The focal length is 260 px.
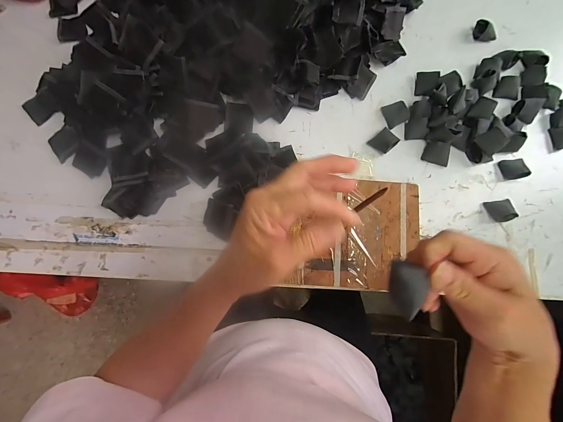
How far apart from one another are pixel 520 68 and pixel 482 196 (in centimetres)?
26.8

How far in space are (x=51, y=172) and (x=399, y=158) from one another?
23.47 inches

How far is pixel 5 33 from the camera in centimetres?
46.8

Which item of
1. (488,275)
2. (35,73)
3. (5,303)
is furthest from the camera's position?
(5,303)

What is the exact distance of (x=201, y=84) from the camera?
42.5 cm

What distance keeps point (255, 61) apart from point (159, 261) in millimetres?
360

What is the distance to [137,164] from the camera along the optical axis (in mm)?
426

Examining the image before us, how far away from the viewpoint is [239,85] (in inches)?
16.87

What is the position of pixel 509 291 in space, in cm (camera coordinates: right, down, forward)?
(15.7, 5.5, 17.7)

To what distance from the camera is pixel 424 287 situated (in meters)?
0.181

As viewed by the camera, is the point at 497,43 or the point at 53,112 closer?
the point at 53,112

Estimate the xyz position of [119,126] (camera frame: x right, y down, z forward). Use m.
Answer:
(-0.268, -0.140, 0.424)

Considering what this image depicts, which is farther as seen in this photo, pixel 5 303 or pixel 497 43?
pixel 5 303

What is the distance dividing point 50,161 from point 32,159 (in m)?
0.033

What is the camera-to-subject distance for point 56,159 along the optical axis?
0.435 metres

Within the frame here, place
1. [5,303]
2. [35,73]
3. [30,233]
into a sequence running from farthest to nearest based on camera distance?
[5,303]
[35,73]
[30,233]

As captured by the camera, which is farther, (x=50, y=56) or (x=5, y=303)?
(x=5, y=303)

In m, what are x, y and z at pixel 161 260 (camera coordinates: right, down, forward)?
(-0.197, 0.082, 0.423)

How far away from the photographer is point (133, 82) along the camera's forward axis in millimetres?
417

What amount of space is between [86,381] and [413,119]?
1.851 ft

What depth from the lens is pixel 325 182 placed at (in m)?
0.222

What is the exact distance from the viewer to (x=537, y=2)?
0.518 metres

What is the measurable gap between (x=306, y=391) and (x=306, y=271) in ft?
0.546
